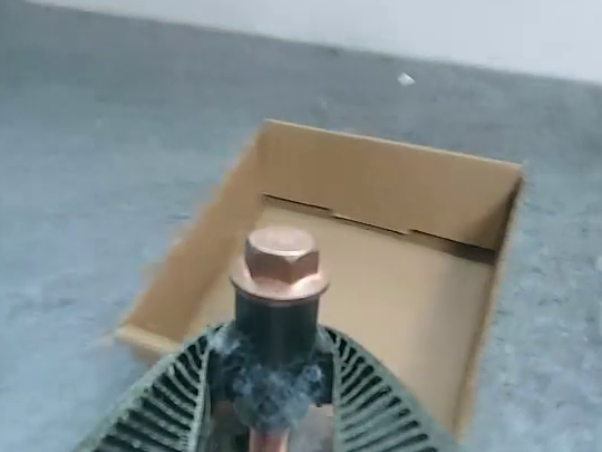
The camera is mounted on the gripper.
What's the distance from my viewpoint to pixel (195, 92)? 16.8in
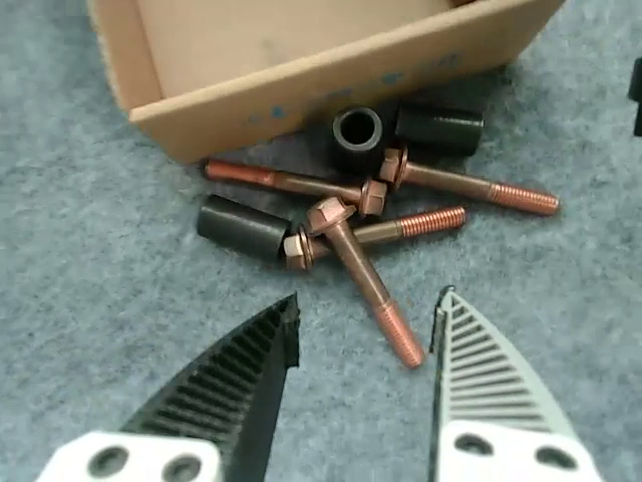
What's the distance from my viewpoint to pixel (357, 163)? 6.8in
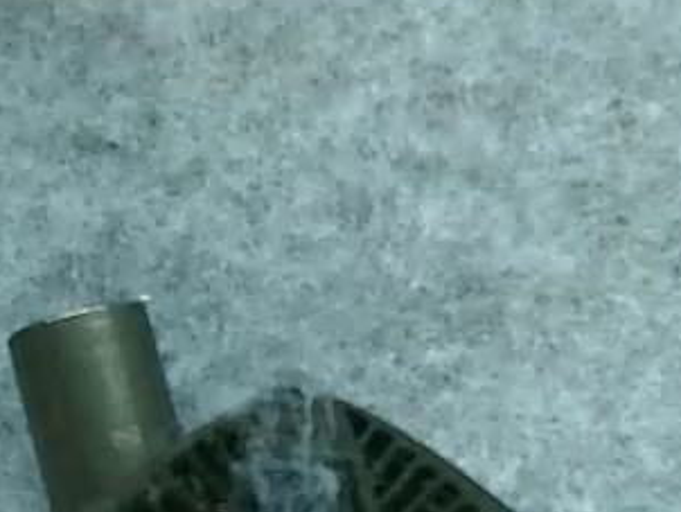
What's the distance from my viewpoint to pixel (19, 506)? 5.5in
